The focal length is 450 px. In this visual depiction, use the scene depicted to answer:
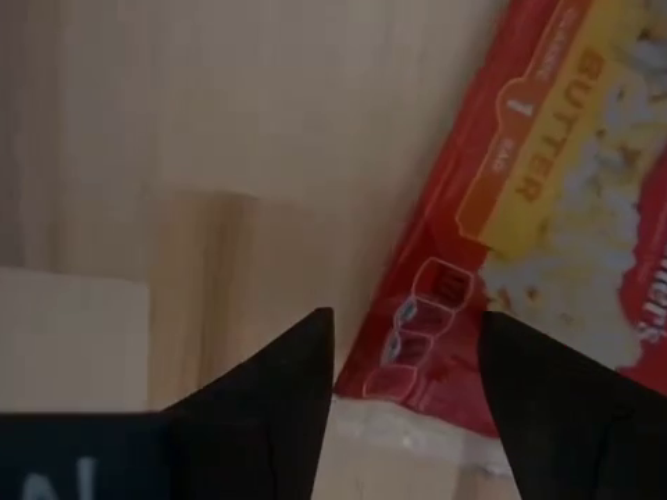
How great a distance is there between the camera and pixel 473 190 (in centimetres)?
11.0

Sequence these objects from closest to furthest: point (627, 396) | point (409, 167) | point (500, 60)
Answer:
point (627, 396) → point (500, 60) → point (409, 167)

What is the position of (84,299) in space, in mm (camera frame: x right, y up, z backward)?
(-69, -14, -131)

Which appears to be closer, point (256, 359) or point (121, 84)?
point (256, 359)

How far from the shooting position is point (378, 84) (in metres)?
0.122

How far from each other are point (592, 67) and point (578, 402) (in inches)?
3.18

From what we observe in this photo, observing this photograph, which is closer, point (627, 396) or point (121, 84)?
point (627, 396)

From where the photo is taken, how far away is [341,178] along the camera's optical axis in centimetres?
12.7

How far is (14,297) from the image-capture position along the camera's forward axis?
13.0 centimetres

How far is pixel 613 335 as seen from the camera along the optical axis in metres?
0.113

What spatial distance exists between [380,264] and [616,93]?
7.5 centimetres

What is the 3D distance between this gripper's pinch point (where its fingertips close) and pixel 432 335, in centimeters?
1.4

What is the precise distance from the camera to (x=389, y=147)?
0.413ft

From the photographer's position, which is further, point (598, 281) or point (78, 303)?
point (78, 303)

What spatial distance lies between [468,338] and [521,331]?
0.096 feet

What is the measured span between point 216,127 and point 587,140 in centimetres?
9.5

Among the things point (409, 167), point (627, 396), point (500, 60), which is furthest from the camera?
point (409, 167)

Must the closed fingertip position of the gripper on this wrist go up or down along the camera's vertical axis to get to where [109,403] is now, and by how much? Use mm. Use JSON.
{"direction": "down", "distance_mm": 26}

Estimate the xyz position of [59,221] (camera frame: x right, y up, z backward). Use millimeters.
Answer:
(-73, 8, -126)

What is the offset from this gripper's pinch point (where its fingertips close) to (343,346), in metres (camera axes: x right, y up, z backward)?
(-0.016, -0.009, -0.029)

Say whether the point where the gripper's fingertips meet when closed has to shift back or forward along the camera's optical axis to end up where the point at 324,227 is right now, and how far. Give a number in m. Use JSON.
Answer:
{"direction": "forward", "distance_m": 0.022}

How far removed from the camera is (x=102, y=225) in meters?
0.127

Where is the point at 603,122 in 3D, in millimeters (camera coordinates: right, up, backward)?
(66, 31, -104)

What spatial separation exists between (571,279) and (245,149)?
93 millimetres

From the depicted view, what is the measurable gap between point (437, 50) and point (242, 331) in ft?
0.318

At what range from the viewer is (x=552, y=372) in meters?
0.071

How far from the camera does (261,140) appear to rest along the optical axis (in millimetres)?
124
